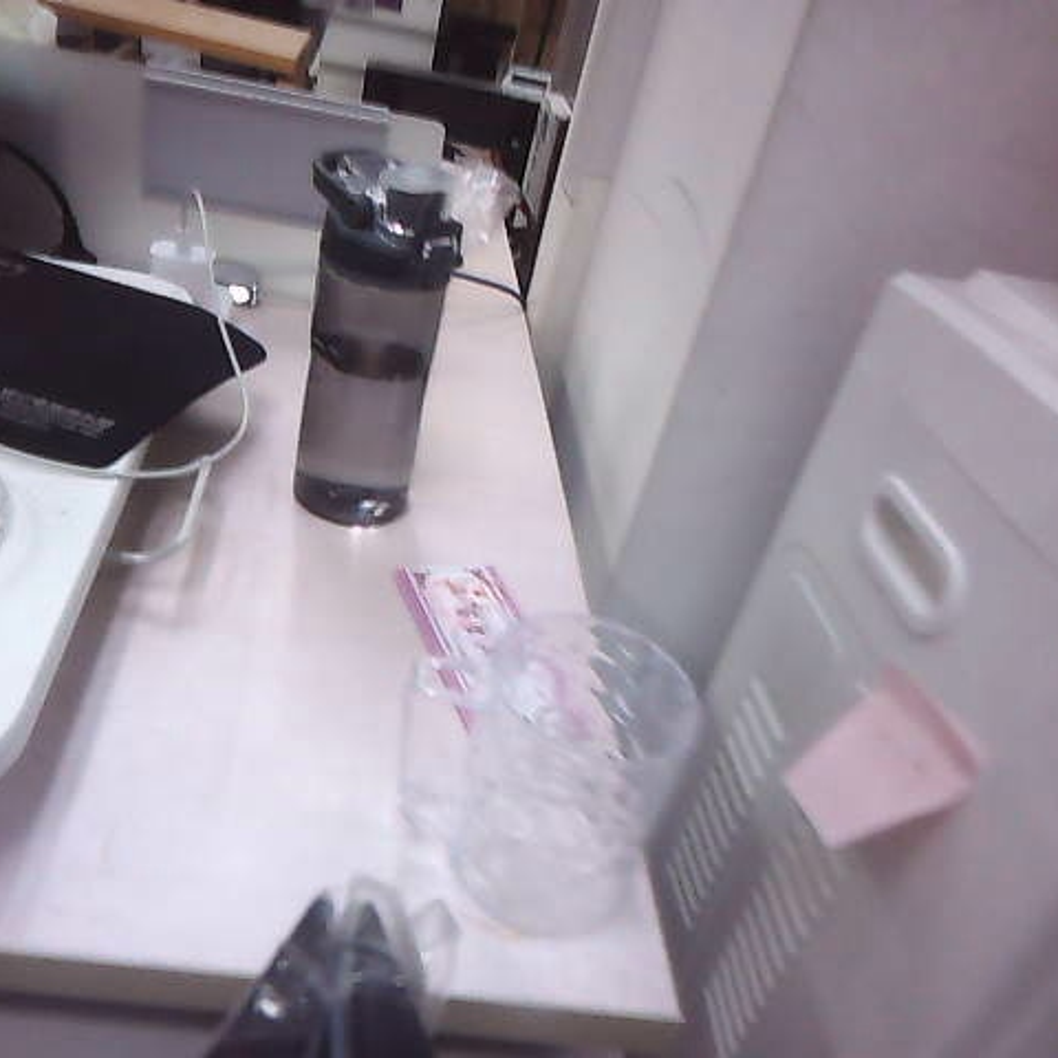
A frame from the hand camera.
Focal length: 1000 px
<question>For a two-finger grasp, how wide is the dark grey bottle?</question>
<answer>67 millimetres.</answer>
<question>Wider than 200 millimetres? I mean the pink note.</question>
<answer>No.</answer>
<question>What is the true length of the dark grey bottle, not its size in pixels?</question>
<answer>206 millimetres.</answer>
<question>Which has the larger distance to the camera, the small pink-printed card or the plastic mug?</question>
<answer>The small pink-printed card.</answer>
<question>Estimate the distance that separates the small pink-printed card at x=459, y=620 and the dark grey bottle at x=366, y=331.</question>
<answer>161 millimetres.</answer>
